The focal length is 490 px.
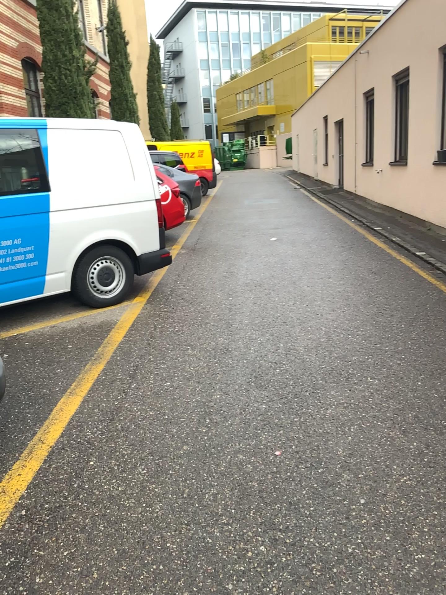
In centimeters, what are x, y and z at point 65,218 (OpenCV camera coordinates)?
(-150, -69, 472)

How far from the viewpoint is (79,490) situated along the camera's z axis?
7.66 ft

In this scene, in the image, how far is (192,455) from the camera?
2.58 meters

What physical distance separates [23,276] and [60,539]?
2.95 metres

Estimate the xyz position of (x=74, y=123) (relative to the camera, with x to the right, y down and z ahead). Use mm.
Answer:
(-1450, -1647, 4855)

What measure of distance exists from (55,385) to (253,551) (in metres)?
1.99

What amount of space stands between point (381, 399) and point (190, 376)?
4.23 ft

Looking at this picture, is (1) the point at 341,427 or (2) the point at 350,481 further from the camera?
(1) the point at 341,427

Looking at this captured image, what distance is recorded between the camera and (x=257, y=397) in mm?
3174

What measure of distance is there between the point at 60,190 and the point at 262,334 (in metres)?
2.33

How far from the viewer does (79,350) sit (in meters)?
4.03

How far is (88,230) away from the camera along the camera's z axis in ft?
16.1

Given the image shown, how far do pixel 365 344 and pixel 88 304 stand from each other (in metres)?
2.71

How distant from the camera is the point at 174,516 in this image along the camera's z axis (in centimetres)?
215

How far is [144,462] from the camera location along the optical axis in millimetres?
2529

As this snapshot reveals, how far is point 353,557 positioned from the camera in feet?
6.24

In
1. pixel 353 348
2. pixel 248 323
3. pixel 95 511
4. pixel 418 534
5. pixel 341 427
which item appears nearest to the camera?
pixel 418 534

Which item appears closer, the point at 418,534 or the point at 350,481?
the point at 418,534

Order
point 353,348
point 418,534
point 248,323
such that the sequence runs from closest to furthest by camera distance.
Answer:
1. point 418,534
2. point 353,348
3. point 248,323

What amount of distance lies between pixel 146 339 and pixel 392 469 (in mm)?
2401

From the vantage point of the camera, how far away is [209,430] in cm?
282

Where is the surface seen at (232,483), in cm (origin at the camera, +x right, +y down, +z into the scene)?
(5, 92, 235)
